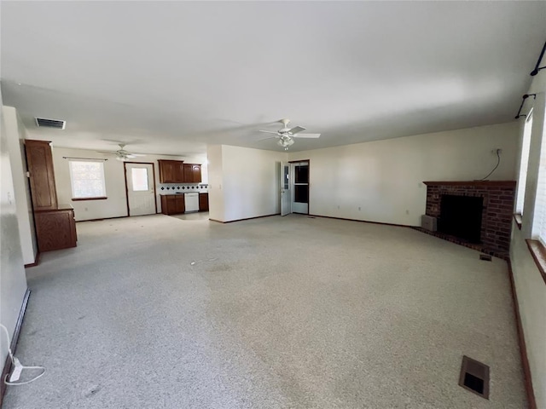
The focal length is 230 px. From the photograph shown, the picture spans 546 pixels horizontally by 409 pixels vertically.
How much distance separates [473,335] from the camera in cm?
188

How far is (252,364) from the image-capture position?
5.24 feet

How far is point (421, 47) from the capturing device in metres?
1.91

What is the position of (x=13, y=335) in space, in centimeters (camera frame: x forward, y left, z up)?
(182, 208, -105)

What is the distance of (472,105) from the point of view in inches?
135

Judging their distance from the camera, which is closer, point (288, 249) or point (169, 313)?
point (169, 313)

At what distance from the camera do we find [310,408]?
1.28 metres

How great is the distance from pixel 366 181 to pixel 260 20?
5827mm

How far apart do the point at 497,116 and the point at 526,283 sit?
139 inches

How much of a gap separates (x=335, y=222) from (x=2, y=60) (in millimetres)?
6640

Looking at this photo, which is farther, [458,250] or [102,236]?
[102,236]

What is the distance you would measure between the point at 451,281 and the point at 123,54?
4266mm

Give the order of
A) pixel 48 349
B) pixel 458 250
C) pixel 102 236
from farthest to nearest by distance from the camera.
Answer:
pixel 102 236, pixel 458 250, pixel 48 349

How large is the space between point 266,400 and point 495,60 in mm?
3393

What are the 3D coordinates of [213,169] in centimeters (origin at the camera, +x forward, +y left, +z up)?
(689, 179, 105)

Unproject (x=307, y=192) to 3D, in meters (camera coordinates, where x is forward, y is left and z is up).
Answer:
(8.25, -1.25, 0.42)

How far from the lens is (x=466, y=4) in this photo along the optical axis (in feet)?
4.74

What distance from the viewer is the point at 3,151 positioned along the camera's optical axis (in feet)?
7.00

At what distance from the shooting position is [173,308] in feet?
7.54

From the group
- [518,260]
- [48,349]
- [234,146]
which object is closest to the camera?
[48,349]

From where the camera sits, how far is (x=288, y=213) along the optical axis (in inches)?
333

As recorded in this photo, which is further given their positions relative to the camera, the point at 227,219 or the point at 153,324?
the point at 227,219

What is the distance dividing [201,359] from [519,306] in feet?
9.43
